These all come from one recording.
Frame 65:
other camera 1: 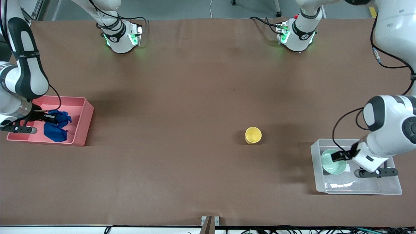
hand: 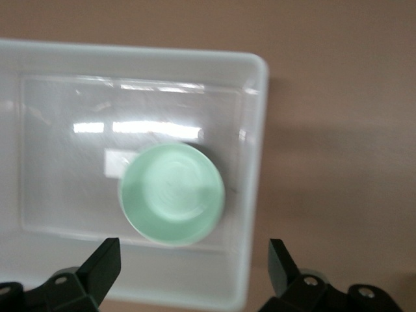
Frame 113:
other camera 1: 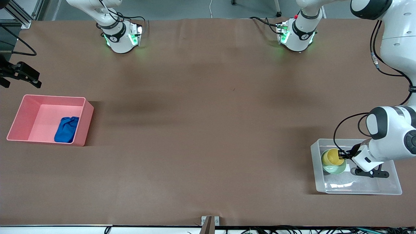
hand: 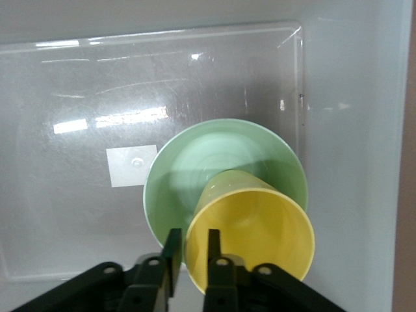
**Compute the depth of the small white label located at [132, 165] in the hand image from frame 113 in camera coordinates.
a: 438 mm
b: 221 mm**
b: 221 mm

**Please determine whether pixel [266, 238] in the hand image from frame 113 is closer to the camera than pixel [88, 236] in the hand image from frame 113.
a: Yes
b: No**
a: Yes

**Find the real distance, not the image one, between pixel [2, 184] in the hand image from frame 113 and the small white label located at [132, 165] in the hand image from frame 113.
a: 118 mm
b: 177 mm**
a: 118 mm

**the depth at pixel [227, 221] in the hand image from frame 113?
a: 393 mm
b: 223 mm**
b: 223 mm

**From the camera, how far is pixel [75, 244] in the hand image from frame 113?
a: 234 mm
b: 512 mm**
a: 234 mm

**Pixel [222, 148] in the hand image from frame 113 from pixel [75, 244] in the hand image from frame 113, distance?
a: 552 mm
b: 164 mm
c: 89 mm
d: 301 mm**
b: 164 mm

